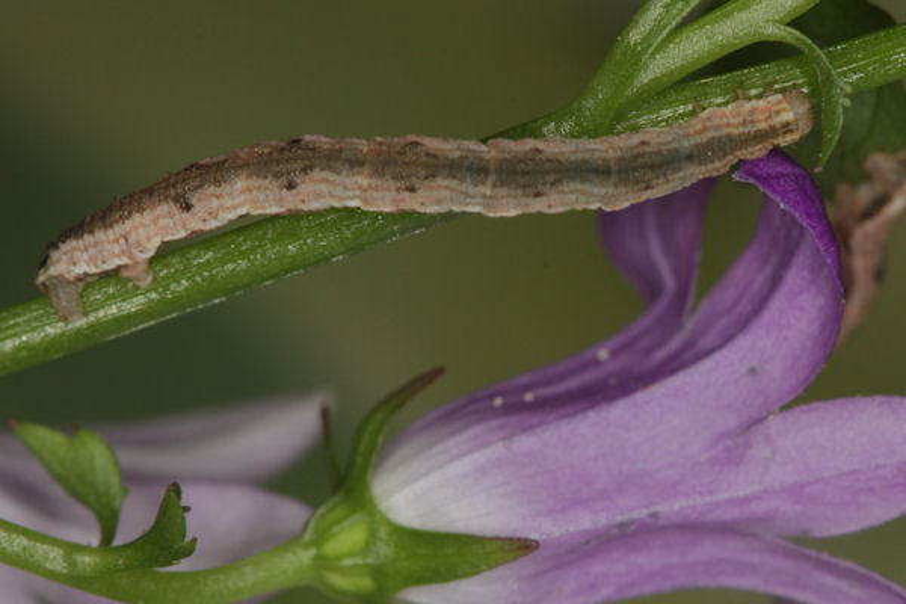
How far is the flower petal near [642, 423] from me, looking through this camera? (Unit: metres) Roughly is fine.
0.05 m
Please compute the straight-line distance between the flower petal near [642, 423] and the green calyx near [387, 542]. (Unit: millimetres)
7 mm
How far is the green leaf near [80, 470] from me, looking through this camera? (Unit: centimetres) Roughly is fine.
5 cm
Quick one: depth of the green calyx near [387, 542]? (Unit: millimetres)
53 mm
